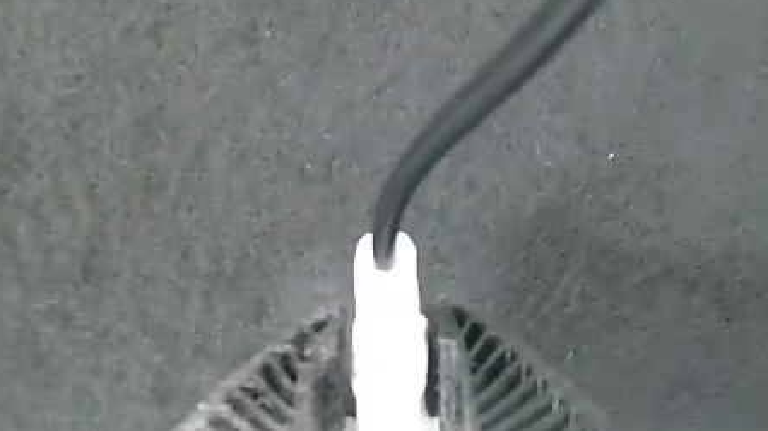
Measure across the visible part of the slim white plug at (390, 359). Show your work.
Physical size ≈ 1.2 cm
Edge pixels: (351, 359), (428, 359)
Size in the image = 428 - 351 = 77 px
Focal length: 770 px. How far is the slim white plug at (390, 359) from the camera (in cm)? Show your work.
Distance from the camera = focal length * physical size / size in the image = 770 * 1.2 / 77 = 12.0 cm
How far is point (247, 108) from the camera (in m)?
0.166
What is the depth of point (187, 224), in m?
0.165
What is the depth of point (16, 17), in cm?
16.5
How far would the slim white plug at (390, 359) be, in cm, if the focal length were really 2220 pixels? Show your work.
Distance from the camera = focal length * physical size / size in the image = 2220 * 1.2 / 77 = 34.6 cm
